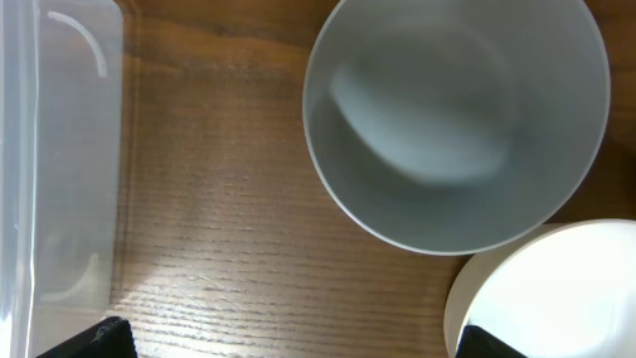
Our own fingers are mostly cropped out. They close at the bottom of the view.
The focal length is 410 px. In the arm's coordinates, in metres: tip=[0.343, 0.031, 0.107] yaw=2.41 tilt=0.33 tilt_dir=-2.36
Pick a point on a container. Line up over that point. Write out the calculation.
Container: at (6, 46)
Going straight down, the gripper lands at: (286, 250)
Gap right in the picture ~ -0.139 m
Gap up in the picture ~ 0.102 m
Picture right, in the arm's axes = (cos(yaw), sin(yaw)) = (cos(2.41), sin(2.41)) = (-0.744, 0.668)
Picture up, in the arm's axes = (-sin(yaw), cos(yaw)) = (-0.668, -0.744)
Move = gap right * picture right + gap up * picture up = -0.139 * (-0.744, 0.668) + 0.102 * (-0.668, -0.744) = (0.035, -0.169) m
New position = tip + move = (0.343, 0.031) + (0.035, -0.169) = (0.378, -0.138) m
Length of the move = sqrt(0.035**2 + (-0.169)**2) = 0.173 m
Lined up to begin with (within 0.02 m)? 0.173 >= 0.02, so no
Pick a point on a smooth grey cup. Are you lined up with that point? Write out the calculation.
Smooth grey cup: at (457, 100)
Going straight down, the gripper lands at: (286, 250)
Gap right in the picture ~ 0.085 m
Gap up in the picture ~ 0.078 m
Picture right, in the arm's axes = (cos(yaw), sin(yaw)) = (cos(2.41), sin(2.41)) = (-0.744, 0.668)
Picture up, in the arm's axes = (-sin(yaw), cos(yaw)) = (-0.668, -0.744)
Move = gap right * picture right + gap up * picture up = 0.085 * (-0.744, 0.668) + 0.078 * (-0.668, -0.744) = (-0.115, -0.001) m
New position = tip + move = (0.343, 0.031) + (-0.115, -0.001) = (0.228, 0.030) m
Length of the move = sqrt((-0.115)**2 + (-0.001)**2) = 0.115 m
Lined up (within 0.02 m)? 0.115 >= 0.02, so no
